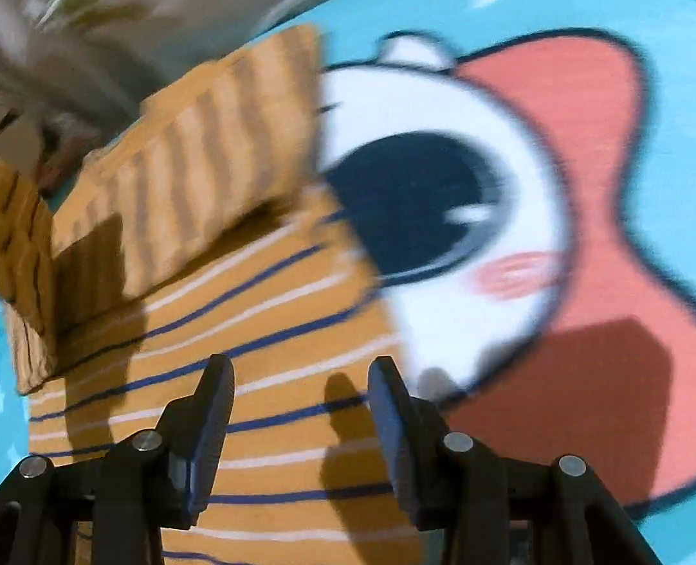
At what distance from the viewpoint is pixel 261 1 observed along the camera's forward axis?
267 millimetres

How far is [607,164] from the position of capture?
12.7 cm

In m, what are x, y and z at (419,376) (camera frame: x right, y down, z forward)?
(0.027, 0.035, 0.144)

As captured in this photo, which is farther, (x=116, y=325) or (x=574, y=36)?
(x=116, y=325)

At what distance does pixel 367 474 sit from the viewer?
0.136 metres

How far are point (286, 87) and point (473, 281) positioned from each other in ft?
0.518

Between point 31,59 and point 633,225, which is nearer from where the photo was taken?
point 633,225

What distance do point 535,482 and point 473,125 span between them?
0.143 m

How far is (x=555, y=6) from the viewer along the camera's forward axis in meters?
0.149

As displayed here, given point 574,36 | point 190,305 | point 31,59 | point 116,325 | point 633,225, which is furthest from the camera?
point 31,59

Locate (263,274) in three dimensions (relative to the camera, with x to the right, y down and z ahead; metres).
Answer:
(-0.040, -0.004, 0.184)

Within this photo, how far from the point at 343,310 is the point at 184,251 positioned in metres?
0.109

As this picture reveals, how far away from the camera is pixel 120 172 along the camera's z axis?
0.912 ft

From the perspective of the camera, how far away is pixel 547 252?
13.3 centimetres

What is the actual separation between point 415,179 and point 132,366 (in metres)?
0.192

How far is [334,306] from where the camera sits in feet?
0.534

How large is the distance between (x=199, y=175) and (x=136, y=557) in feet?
0.717

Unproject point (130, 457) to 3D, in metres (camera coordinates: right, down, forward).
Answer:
(-0.043, 0.037, 0.066)

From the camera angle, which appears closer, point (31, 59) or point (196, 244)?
point (196, 244)

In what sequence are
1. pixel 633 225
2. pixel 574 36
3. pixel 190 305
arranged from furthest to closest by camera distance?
pixel 190 305, pixel 574 36, pixel 633 225

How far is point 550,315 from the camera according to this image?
12.7cm

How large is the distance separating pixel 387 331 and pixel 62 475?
4.69 inches

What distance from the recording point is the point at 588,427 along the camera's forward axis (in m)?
0.111
